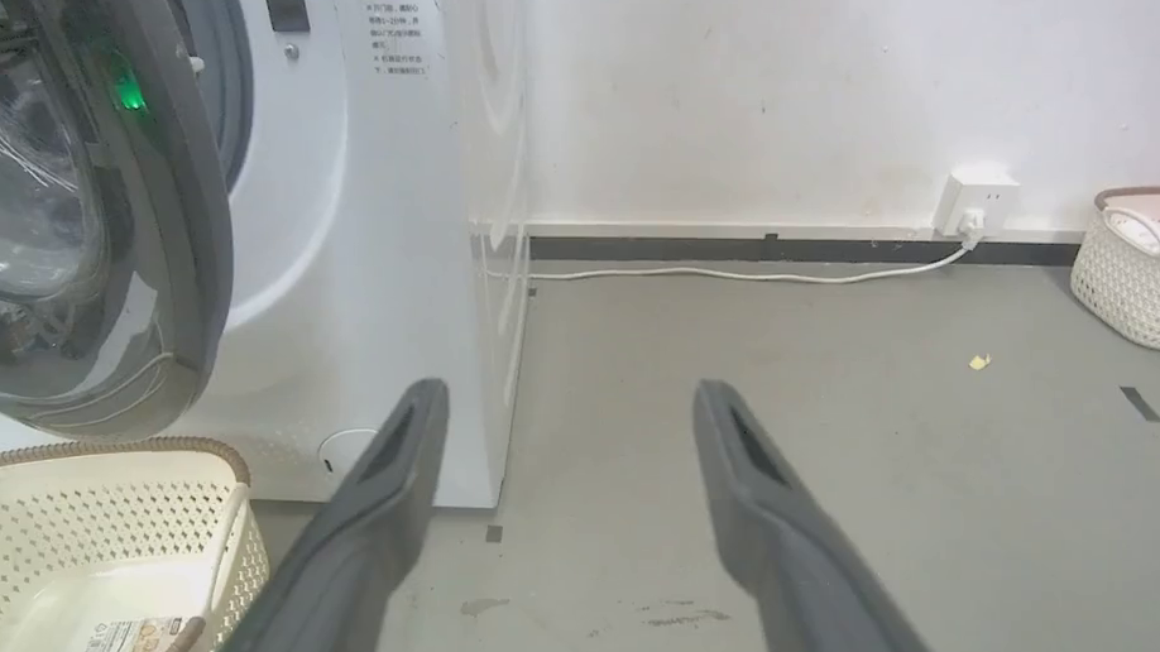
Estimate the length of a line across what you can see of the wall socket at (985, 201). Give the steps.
Real span ~ 11.3 cm
Edge pixels: (941, 200), (1019, 202)
Span in the image = sqrt((1019 - 941)**2 + (202 - 200)**2) = 78 px
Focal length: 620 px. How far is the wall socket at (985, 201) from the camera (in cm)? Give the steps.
Distance from the camera = focal length * real span / span in the image = 620 * 11.3 / 78 = 89.8 cm
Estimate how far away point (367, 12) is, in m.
0.341
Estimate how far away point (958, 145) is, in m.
0.893
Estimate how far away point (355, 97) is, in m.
0.371
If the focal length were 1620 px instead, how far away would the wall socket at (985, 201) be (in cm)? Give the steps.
Distance from the camera = focal length * real span / span in the image = 1620 * 11.3 / 78 = 234.7 cm
